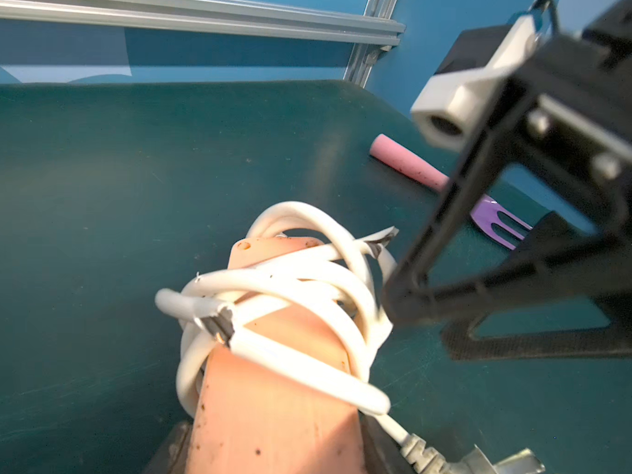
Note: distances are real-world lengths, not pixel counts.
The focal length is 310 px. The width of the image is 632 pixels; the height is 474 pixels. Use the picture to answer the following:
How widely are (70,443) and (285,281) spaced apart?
11.5 cm

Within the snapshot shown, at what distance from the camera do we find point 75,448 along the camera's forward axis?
0.113 m

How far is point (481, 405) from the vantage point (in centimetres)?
19.1

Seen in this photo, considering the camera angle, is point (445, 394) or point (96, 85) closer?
point (445, 394)

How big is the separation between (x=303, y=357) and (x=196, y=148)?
234mm

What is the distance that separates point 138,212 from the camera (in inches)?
7.85

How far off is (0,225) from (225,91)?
0.839ft

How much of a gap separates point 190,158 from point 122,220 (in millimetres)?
85

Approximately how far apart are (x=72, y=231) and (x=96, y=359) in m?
0.084

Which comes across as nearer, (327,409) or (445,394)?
(327,409)

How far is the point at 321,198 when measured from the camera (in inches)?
10.79

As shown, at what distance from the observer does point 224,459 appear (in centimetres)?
7.2

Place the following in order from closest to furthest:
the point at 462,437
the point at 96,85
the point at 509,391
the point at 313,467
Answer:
the point at 313,467, the point at 462,437, the point at 509,391, the point at 96,85

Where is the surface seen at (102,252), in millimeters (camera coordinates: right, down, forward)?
(-129, 9, 171)

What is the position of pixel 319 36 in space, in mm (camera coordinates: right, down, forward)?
(1, -277, 463)

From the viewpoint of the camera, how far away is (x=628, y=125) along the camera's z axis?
0.074 m

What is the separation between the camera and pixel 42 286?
0.147 m

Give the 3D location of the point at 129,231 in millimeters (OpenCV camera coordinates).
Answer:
(-122, -3, 187)

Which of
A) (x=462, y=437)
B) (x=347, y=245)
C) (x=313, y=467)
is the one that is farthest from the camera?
(x=462, y=437)

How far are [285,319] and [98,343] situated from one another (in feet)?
0.364

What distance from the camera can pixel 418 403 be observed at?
0.178 metres

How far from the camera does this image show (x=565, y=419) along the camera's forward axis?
0.205 metres
